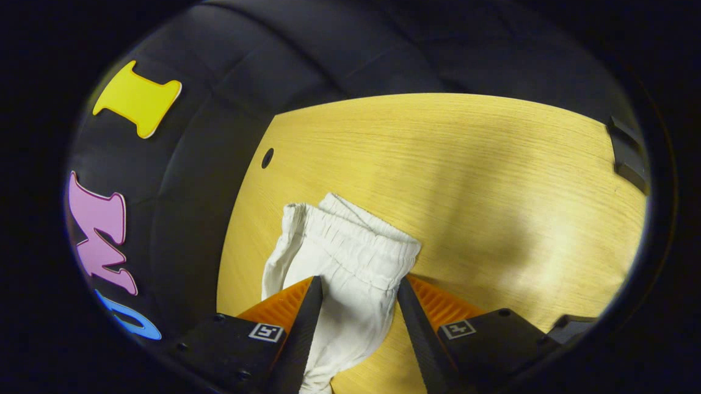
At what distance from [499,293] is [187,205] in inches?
22.36

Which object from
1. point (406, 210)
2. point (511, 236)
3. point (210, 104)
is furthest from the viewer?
point (210, 104)

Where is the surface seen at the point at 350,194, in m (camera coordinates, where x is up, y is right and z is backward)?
(0.003, 0.000, -0.214)

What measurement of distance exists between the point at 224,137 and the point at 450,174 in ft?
1.75

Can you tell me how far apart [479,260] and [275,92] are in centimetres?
69.0

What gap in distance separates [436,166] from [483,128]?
0.06m

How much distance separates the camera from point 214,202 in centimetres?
42.0

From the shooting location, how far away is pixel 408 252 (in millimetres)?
140

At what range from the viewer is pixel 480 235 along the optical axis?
11.9 cm

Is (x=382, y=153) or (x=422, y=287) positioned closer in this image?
(x=422, y=287)

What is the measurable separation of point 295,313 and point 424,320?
0.227 feet

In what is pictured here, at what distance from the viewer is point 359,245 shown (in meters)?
0.16

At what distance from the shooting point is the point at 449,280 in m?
0.12

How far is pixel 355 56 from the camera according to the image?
460mm

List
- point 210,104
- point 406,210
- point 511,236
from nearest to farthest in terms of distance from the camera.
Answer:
point 511,236
point 406,210
point 210,104

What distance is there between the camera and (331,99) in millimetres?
606

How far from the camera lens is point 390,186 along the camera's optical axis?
0.608ft

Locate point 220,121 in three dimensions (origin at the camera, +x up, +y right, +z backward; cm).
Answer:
(23.3, -35.5, -41.1)

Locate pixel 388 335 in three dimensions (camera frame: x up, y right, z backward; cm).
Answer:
(-13.5, 3.2, -12.6)

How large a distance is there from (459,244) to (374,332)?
10.7 cm

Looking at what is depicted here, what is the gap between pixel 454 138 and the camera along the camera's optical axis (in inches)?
6.19

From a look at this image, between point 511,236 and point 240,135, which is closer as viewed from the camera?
point 511,236

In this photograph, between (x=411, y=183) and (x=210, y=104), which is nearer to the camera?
(x=411, y=183)
